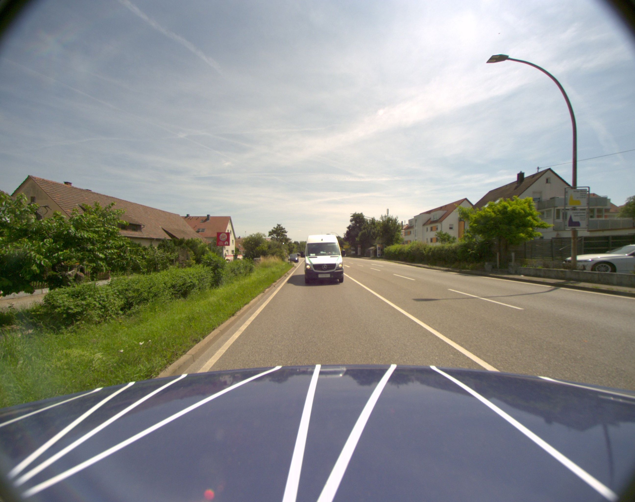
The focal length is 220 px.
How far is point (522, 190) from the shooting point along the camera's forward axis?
29905 mm

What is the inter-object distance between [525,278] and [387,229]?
3667 centimetres

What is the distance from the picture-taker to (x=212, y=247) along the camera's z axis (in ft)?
112

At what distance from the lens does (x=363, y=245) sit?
215 feet

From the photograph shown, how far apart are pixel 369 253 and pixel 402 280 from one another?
158 feet

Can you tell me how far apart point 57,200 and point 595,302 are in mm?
40150

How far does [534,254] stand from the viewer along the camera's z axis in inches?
567

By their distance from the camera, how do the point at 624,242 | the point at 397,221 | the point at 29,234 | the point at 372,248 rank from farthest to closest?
the point at 372,248
the point at 397,221
the point at 624,242
the point at 29,234

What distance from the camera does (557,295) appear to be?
7.55 meters

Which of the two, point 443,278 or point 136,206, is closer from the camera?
point 443,278

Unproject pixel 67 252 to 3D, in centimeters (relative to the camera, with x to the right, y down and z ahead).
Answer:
(-699, -4, 620)

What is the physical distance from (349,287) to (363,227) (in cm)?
5293

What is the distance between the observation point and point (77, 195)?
26527 millimetres

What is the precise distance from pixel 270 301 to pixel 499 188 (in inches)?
1796

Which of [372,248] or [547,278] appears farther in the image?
[372,248]

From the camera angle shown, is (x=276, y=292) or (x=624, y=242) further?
(x=624, y=242)

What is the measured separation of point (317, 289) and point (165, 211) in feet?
150

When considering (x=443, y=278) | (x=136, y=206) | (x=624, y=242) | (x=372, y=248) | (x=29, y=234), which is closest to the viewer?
(x=29, y=234)

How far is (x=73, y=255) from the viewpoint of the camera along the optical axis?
669cm

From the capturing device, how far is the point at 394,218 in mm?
47521

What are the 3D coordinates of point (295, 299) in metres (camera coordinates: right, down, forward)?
(-0.85, 1.66, 8.08)

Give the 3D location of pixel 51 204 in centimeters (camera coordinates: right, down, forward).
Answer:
(-2819, -516, 2349)

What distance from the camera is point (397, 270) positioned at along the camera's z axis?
17.6m
